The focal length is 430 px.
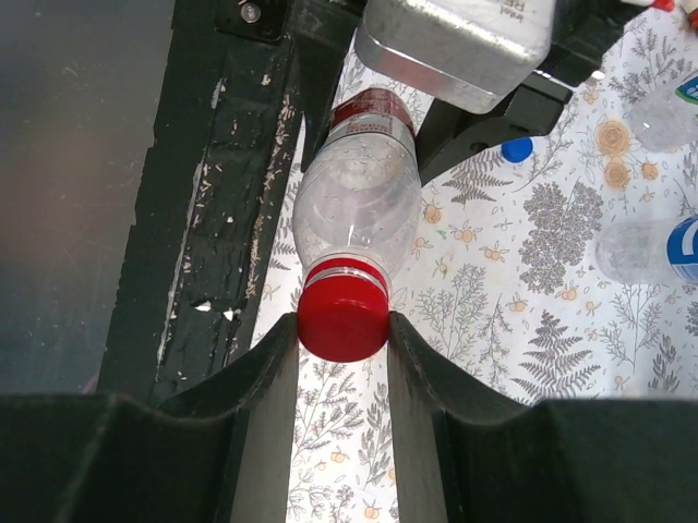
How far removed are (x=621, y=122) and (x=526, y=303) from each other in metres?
0.228

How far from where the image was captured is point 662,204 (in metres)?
0.472

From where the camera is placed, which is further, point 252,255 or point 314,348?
point 252,255

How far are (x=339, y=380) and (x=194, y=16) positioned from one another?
40.4cm

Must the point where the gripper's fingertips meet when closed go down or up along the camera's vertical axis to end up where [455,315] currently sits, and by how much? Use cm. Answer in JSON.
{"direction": "down", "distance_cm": 3.3}

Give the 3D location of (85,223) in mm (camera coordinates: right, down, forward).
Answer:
(-265, -43, 426)

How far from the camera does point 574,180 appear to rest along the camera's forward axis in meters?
0.465

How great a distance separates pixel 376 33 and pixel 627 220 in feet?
1.569

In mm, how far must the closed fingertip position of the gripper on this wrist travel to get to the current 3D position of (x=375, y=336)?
13

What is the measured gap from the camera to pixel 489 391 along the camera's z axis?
8.1cm

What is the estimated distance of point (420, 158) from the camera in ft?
0.760

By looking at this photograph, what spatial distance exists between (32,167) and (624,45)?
0.641m

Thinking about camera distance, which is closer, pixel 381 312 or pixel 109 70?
pixel 381 312

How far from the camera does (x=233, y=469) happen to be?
0.200ft

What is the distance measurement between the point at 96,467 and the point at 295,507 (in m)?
0.467

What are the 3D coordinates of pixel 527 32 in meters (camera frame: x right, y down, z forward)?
(0.039, -0.051, 0.093)

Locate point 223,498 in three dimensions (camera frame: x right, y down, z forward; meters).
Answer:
(-0.019, 0.035, 0.063)

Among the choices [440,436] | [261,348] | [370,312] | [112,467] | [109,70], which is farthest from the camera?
[109,70]

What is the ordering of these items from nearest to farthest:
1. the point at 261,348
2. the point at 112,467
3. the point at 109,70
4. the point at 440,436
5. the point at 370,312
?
the point at 112,467 < the point at 440,436 < the point at 261,348 < the point at 370,312 < the point at 109,70

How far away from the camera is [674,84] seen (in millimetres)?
408

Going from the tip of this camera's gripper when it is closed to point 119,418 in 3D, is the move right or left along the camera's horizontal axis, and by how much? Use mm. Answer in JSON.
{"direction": "left", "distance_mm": 19}

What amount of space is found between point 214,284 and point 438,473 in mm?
407

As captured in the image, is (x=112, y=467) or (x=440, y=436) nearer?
(x=112, y=467)

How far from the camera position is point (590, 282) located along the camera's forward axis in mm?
465

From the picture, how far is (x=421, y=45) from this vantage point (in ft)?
0.321

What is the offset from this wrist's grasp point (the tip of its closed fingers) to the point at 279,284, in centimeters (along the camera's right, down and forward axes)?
(-7.0, 0.0, 29.1)

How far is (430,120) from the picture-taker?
238 mm
